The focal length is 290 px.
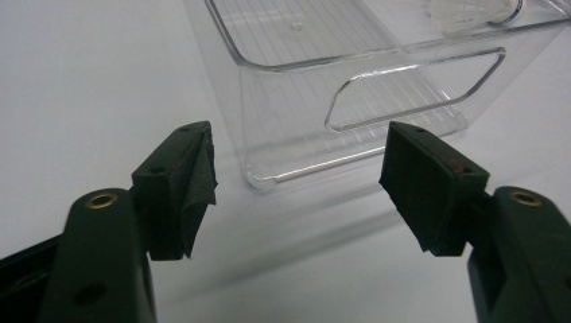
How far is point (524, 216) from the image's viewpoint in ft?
0.219

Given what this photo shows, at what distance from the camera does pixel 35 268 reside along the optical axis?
0.063 meters

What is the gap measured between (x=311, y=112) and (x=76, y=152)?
13.1cm

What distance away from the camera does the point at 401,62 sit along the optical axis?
10.8 centimetres

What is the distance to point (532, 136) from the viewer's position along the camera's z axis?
0.200m

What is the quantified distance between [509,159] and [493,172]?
1.9cm

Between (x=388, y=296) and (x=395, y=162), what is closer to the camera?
(x=395, y=162)

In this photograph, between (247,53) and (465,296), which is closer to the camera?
(465,296)

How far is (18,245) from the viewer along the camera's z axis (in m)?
0.129

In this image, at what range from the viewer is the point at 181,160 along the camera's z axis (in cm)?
8.1

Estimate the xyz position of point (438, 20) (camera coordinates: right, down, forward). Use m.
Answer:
(0.140, -0.130, 0.266)

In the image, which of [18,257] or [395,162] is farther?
[395,162]

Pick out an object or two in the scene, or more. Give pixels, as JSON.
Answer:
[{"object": "clear plastic bin", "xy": [350, 101]}]

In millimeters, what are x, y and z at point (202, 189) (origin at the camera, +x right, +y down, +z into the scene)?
(-27, 9, 94)

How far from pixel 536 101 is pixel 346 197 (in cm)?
18.1

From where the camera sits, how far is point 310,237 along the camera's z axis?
14.5cm

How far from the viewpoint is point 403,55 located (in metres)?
0.105

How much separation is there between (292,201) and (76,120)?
13.4cm
